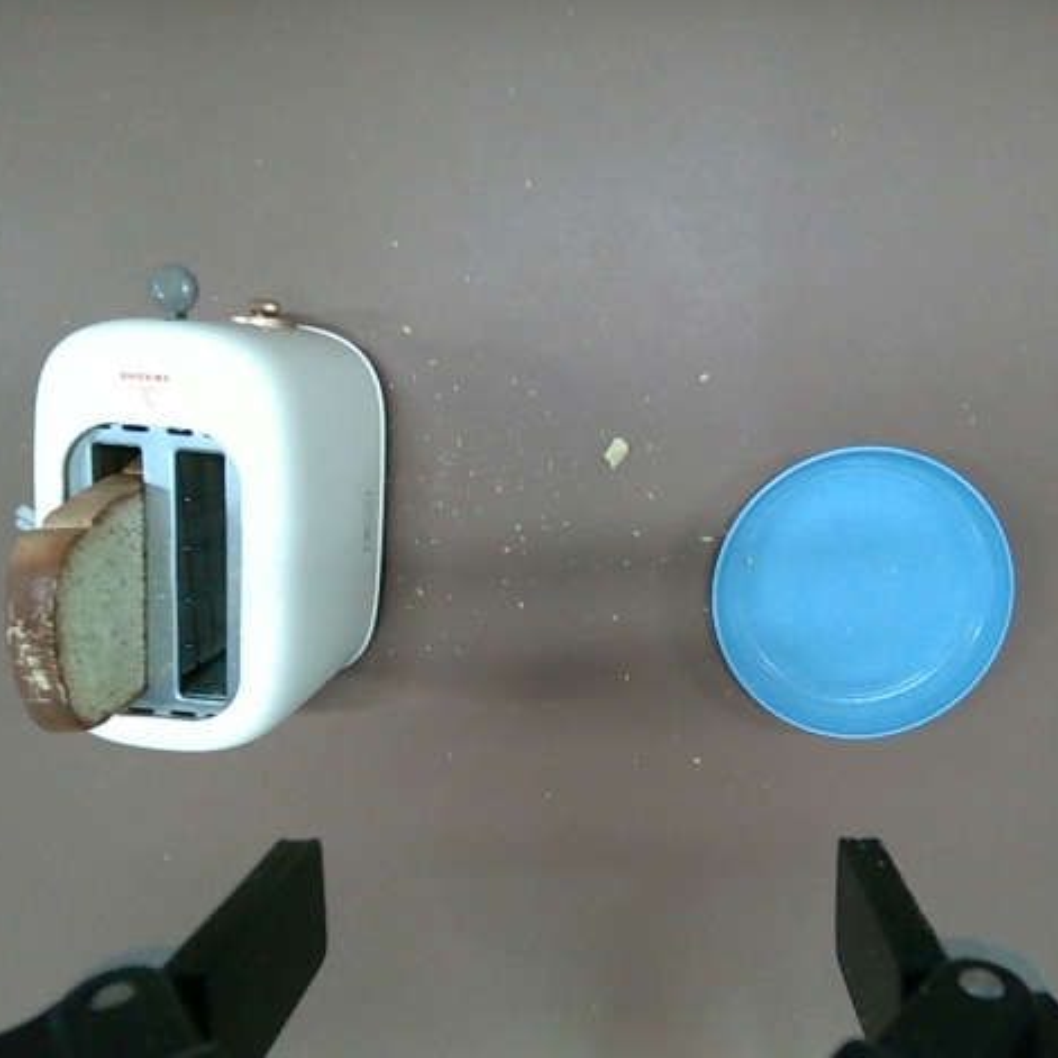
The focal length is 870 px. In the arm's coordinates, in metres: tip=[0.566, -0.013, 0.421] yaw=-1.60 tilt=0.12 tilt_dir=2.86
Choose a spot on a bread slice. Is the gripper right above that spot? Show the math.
Bread slice: pixel (79, 569)
Where the gripper would land: (643, 489)
Offset right in the picture ≈ -0.242 m
Offset up in the picture ≈ 0.004 m
Picture right, in the arm's axes = (cos(yaw), sin(yaw)) = (cos(-1.60), sin(-1.60)) = (-0.029, -1.000)
Picture up, in the arm's axes = (-sin(yaw), cos(yaw)) = (1.000, -0.029)
Move = offset right × picture right + offset up × picture up = -0.242 × (-0.029, -1.000) + 0.004 × (1.000, -0.029) = (0.011, 0.242) m
Goal = tip + move = (0.566, -0.013) + (0.011, 0.242) = (0.577, 0.229) m
Length of the move = √(0.011² + 0.242²) = 0.242 m
Lined up (within 0.02 m)? 0.242 ≥ 0.02, so no
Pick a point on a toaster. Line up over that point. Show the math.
Toaster: pixel (250, 416)
Where the gripper would land: (643, 489)
Offset right in the picture ≈ -0.185 m
Offset up in the picture ≈ 0.065 m
Picture right, in the arm's axes = (cos(yaw), sin(yaw)) = (cos(-1.60), sin(-1.60)) = (-0.029, -1.000)
Picture up, in the arm's axes = (-sin(yaw), cos(yaw)) = (1.000, -0.029)
Move = offset right × picture right + offset up × picture up = -0.185 × (-0.029, -1.000) + 0.065 × (1.000, -0.029) = (0.070, 0.183) m
Goal = tip + move = (0.566, -0.013) + (0.070, 0.183) = (0.636, 0.170) m
Length of the move = √(0.070² + 0.183²) = 0.196 m
Lined up to begin with (within 0.02 m)? 0.196 ≥ 0.02, so no
